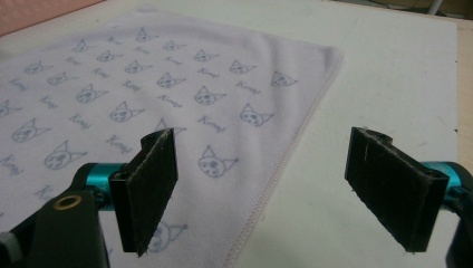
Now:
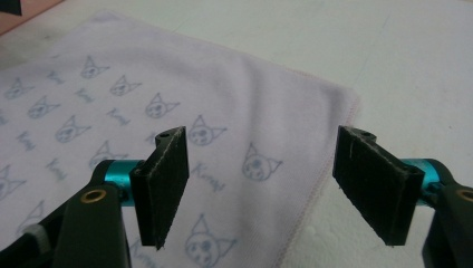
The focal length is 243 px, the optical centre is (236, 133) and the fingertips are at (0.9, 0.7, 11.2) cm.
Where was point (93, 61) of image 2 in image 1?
[145, 32]
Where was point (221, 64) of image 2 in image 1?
[246, 35]
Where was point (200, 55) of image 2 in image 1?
[229, 30]
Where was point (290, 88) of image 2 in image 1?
[297, 48]
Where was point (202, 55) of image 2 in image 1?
[231, 30]
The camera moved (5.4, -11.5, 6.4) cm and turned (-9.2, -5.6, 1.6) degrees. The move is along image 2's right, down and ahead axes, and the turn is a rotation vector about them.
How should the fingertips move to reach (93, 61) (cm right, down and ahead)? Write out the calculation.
Same point in image 1: (145, 32)
Lens distortion: small
With the camera's turn undone = (145, 32) rotated by (9.2, 5.6, -1.6) degrees = (162, -11)
Disparity in y = -11 - 61 = -72 px
Pixels from centre = -11 - 133 = -144 px
Depth = (focal length * move down - pixels from centre * move ahead) / disparity = (243 * (-11.5) - (-144) * 6.4) / (-72) = (-2794.5 - (-921.6)) / (-72) = -1872.9 / (-72) = 26.0 cm
Right of the camera = (x - centre x) * depth / focal length = (93 - 236) * 26.0 / 243 = -15.3 cm
Down from the camera = (y - centre y) * depth / focal length = (61 - 133) * 26.0 / 243 = -7.7 cm
From the fingertips = (right, down, depth) - fingertips = (-15.3, -7.7, 26.0) - (0.9, 0.7, 11.2) = (-16.2, -8.4, 14.8) cm
If I closed now, would that point be between the fingertips? no
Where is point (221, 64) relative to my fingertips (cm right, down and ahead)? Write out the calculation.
Same point in image 1: (246, 35)
Lens distortion: small
With the camera's turn undone = (246, 35) rotated by (9.2, 5.6, -1.6) degrees = (268, -16)
Disparity in y = -16 - 64 = -80 px
Pixels from centre = -16 - 133 = -149 px
Depth = (focal length * move down - pixels from centre * move ahead) / disparity = (243 * (-11.5) - (-149) * 6.4) / (-80) = (-2794.5 - (-953.6)) / (-80) = -1840.9 / (-80) = 23.0 cm
Right of the camera = (x - centre x) * depth / focal length = (221 - 236) * 23.0 / 243 = -1.4 cm
Down from the camera = (y - centre y) * depth / focal length = (64 - 133) * 23.0 / 243 = -6.5 cm
From the fingertips = (right, down, depth) - fingertips = (-1.4, -6.5, 23.0) - (0.9, 0.7, 11.2) = (-2.3, -7.2, 11.8) cm
If I closed now, would that point be between the fingertips? no
